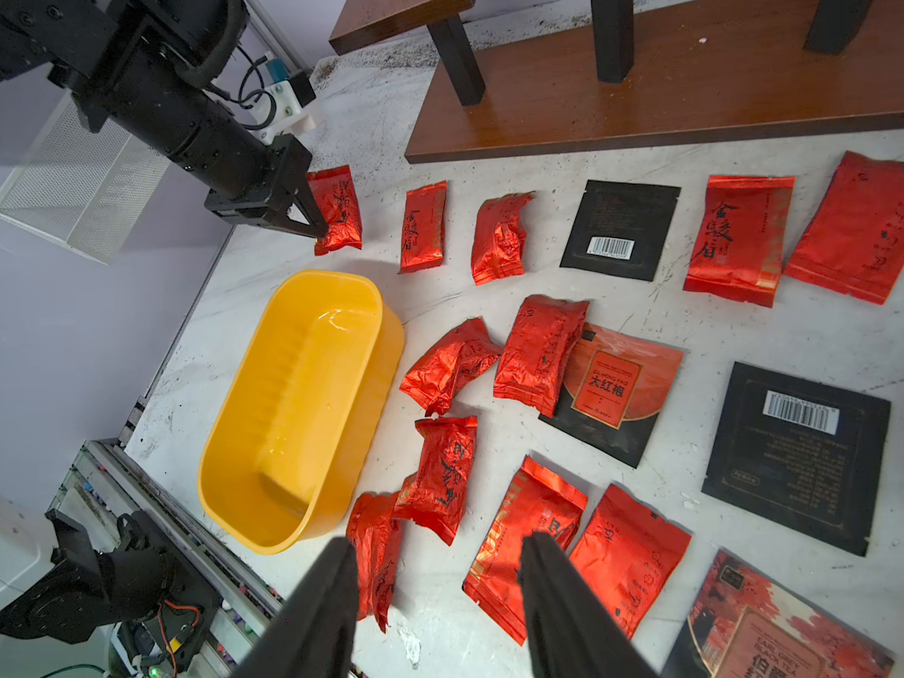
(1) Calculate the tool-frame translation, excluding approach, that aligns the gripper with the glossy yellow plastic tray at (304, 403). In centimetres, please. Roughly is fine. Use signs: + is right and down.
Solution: (-15, 17)
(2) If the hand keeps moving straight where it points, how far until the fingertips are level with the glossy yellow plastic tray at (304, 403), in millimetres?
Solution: 300
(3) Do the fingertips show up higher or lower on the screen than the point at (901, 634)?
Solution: higher
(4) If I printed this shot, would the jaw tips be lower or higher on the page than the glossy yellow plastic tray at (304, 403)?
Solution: lower
